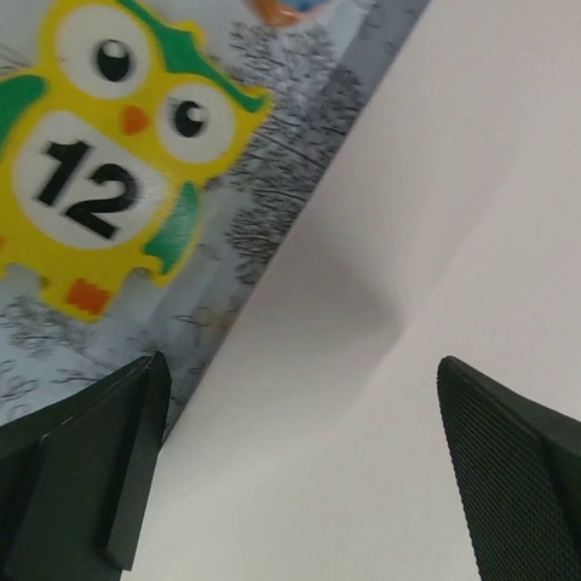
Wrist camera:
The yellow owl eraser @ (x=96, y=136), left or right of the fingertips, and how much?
Approximately 0.04 m to the left.
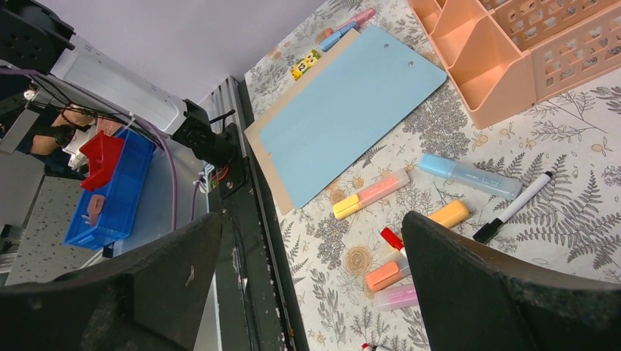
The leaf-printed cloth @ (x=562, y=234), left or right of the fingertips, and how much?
Approximately 0.25 m to the right.
